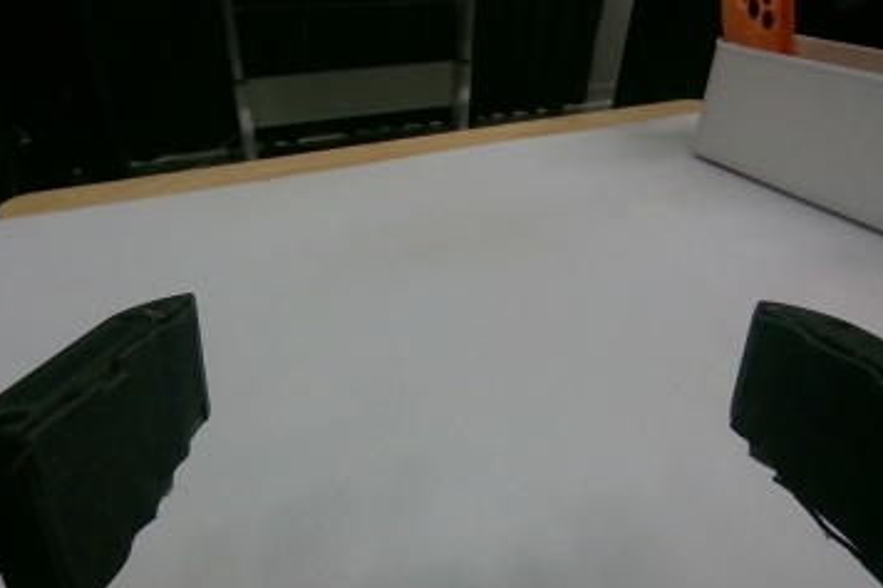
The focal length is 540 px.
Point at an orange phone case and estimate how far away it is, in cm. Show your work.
Pixel: (757, 31)
Endpoints: (725, 27), (792, 27)
Size in pixels = 792 - 725 = 67 px
Real size ≈ 5.1 cm
Depth = focal length * real size / size in pixels = 540 * 5.1 / 67 = 41.1 cm
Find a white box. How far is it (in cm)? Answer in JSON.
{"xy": [822, 117], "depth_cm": 37.8}
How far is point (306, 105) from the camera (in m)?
1.77
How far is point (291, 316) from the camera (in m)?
0.28
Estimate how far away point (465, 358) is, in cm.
25.7
